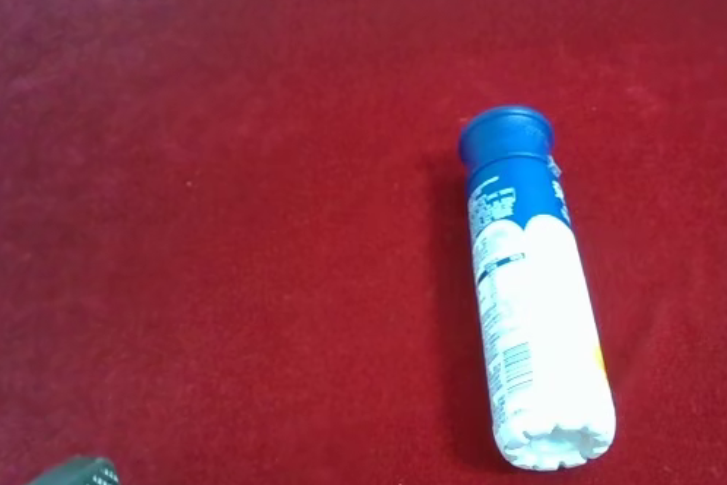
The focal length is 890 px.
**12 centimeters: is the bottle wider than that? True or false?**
False

